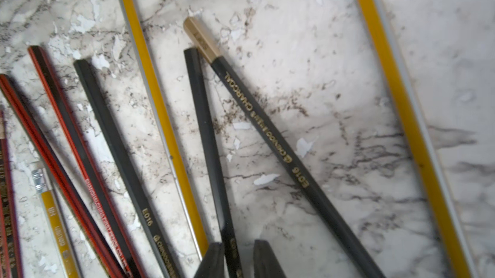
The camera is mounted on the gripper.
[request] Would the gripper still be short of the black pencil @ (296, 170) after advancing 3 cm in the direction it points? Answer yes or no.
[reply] No.
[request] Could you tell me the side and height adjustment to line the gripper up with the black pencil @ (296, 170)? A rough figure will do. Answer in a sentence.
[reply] Move 3 cm right and 4 cm up.
